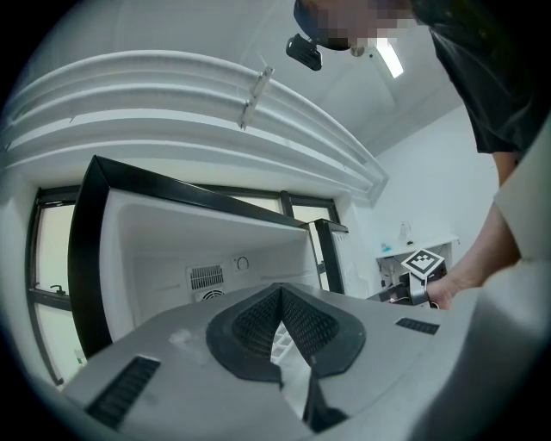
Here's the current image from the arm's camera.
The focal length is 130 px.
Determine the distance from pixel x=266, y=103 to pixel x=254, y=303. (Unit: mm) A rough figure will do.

973 mm.

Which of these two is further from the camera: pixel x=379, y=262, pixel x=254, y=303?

Pixel x=379, y=262.

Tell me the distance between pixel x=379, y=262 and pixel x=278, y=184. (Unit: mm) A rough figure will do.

1961 mm.

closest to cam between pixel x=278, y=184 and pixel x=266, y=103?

Pixel x=266, y=103.

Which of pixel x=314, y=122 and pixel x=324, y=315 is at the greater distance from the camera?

Pixel x=314, y=122.

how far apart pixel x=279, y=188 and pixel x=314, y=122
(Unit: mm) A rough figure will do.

674 mm.

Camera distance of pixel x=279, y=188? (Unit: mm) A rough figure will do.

1293 mm.

